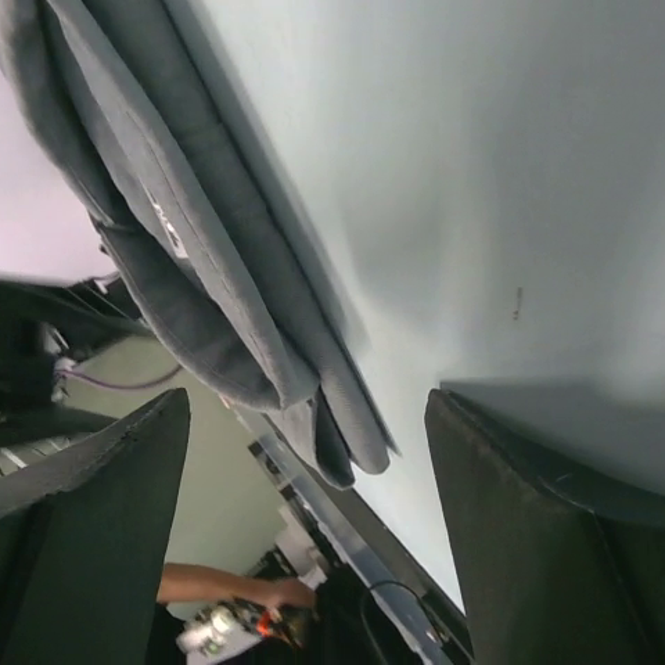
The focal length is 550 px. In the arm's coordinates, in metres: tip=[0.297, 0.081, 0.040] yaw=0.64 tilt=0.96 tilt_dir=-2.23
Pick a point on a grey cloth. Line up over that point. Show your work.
Grey cloth: at (135, 103)
Going straight down, the gripper lands at: (399, 325)
Offset right in the image ≈ -0.090 m
Offset up in the image ≈ 0.032 m
Image right, in the arm's axes = (cos(yaw), sin(yaw)) = (cos(0.64), sin(0.64)) = (0.802, 0.597)
Image up, in the arm's axes = (-sin(yaw), cos(yaw)) = (-0.597, 0.802)
Move = offset right * image right + offset up * image up = -0.090 * (0.802, 0.597) + 0.032 * (-0.597, 0.802) = (-0.091, -0.028) m
New position = tip + move = (0.297, 0.081) + (-0.091, -0.028) = (0.206, 0.053) m
Distance to move = sqrt((-0.091)^2 + (-0.028)^2) = 0.095 m
Lined up before moving (within 0.02 m)? 0.095 >= 0.02, so no
